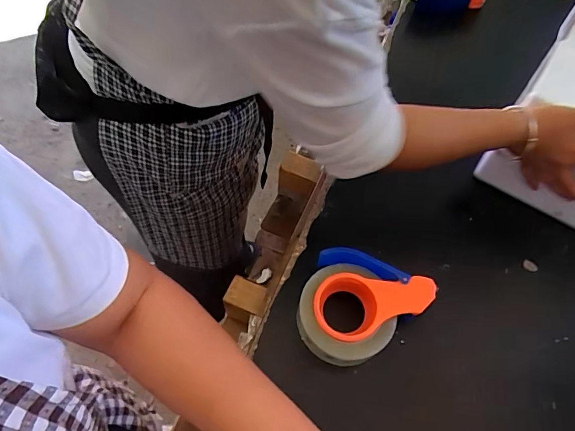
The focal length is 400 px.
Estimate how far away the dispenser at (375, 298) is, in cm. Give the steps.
Endpoints: (319, 253), (435, 297)
Real span ≈ 15.3 cm
Span in pixels = √((435 − 319)² + (297 − 253)²) = 124 px
Distance = focal length × real span ÷ span in pixels = 400 × 15.3 ÷ 124 = 49.4 cm
